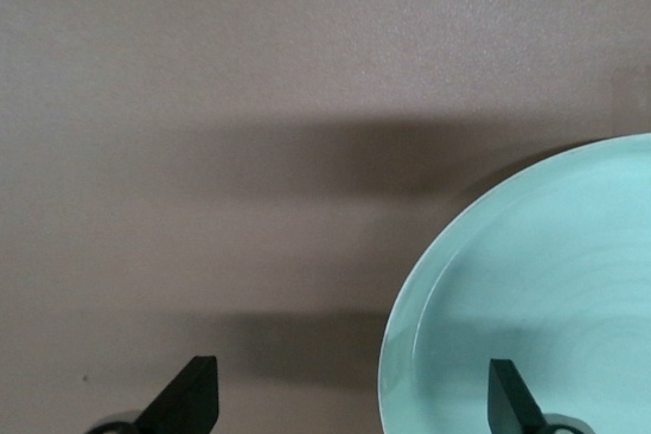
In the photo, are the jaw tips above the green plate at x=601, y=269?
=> No.
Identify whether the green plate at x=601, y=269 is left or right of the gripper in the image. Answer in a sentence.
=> From the hand's current position, the green plate is to the right.
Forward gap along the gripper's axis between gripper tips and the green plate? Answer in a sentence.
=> Measured along the approach axis, the fingertips are short of the green plate by 0.8 cm.
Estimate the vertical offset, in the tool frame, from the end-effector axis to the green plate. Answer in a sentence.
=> In the tool frame, the up-or-down offset from the tool line to the green plate is 3.4 cm up.
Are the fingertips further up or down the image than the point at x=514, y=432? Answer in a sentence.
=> In the image, the fingertips appear further up.
